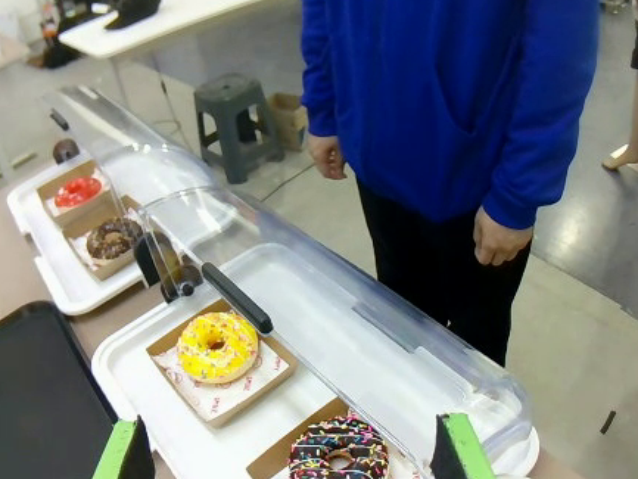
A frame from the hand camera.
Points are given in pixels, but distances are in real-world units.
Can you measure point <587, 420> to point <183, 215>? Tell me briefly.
The distance from point <587, 420> to point <183, 215> is 125.6 centimeters.
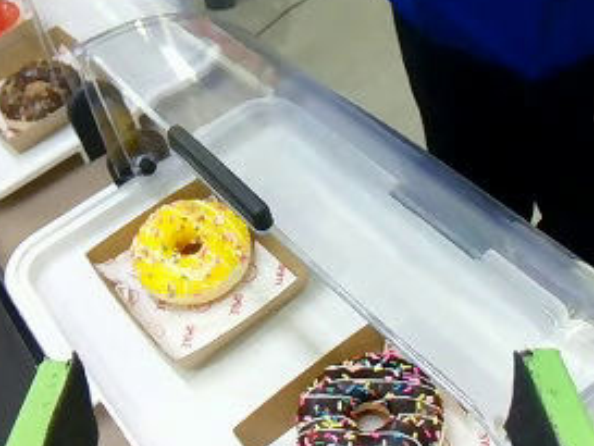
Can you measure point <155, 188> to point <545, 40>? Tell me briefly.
The distance from point <155, 188> to point <545, 40> is 38.5 centimeters.
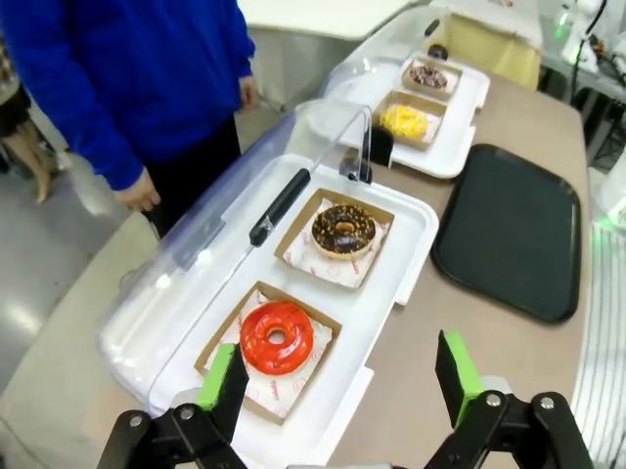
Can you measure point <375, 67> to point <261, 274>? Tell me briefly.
The distance from point <375, 67> to point <261, 274> is 44.3 centimeters.
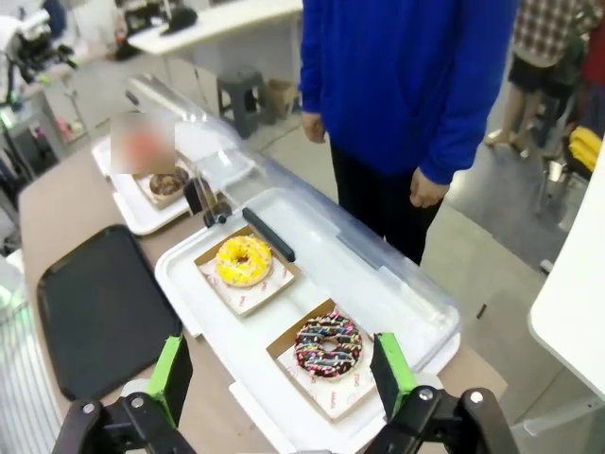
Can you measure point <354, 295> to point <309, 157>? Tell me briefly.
The distance from point <354, 295> to point <309, 157> is 192.9 centimeters.
